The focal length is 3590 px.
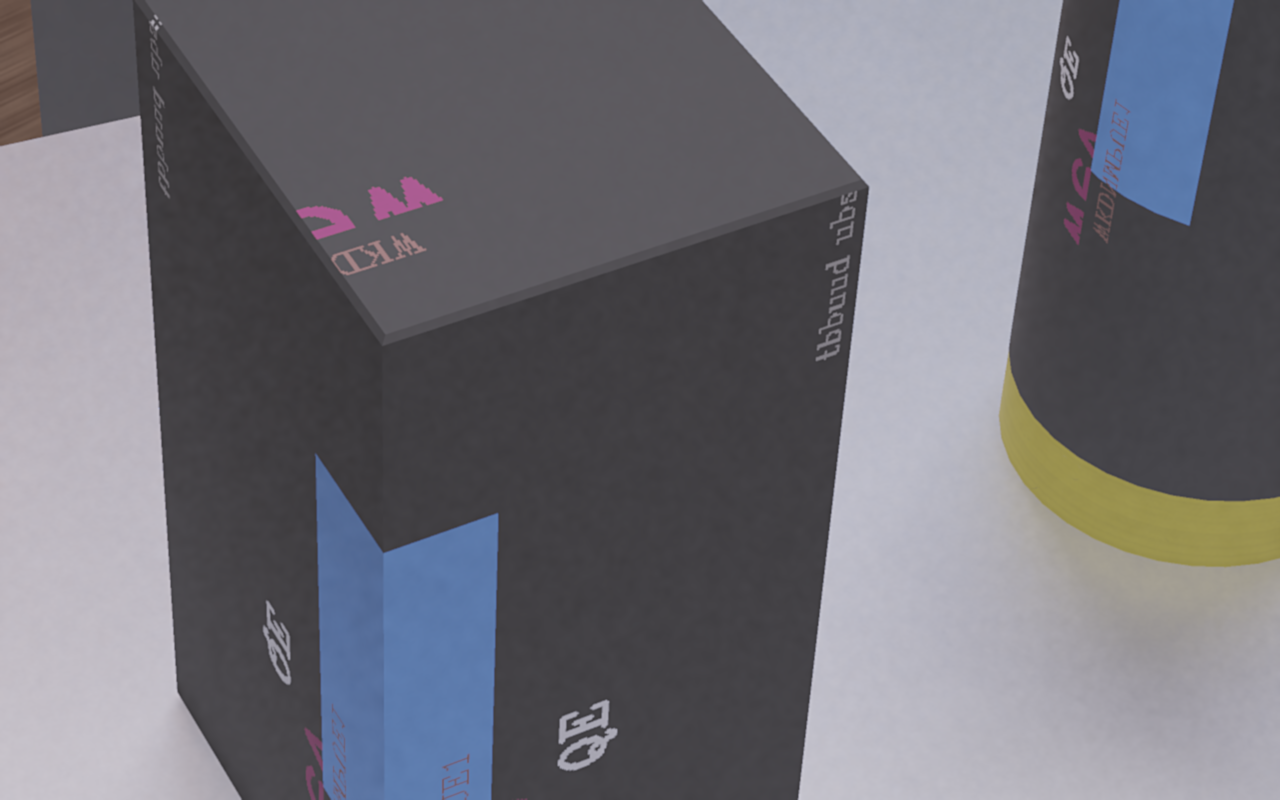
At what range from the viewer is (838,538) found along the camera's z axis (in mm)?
579

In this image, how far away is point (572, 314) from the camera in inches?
16.71

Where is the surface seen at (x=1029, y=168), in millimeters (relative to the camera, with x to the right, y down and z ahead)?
(70, -42, 650)

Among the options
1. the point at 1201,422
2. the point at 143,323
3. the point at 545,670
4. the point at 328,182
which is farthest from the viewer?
the point at 143,323

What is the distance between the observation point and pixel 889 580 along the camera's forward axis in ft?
1.88

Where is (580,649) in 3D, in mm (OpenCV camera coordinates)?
(-8, 32, 467)

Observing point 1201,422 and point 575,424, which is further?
point 1201,422

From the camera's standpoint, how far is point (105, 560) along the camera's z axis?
0.57 metres

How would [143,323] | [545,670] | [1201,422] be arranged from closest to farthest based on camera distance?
1. [545,670]
2. [1201,422]
3. [143,323]

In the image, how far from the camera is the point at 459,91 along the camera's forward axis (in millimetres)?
445

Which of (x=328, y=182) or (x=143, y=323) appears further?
(x=143, y=323)

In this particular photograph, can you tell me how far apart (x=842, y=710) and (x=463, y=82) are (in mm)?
147

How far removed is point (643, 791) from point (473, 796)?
0.03 metres

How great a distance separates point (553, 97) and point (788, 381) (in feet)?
0.15

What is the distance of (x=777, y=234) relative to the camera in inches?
17.07

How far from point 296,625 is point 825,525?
0.07 meters

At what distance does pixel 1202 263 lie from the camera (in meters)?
0.54

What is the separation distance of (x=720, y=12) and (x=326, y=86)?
0.798ft

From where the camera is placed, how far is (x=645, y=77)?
17.67 inches

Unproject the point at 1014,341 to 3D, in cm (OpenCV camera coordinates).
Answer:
(6.1, -1.0, 58.4)

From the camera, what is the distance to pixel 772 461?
1.514 feet

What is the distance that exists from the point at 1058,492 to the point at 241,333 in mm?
172

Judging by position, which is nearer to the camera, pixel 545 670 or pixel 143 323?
pixel 545 670
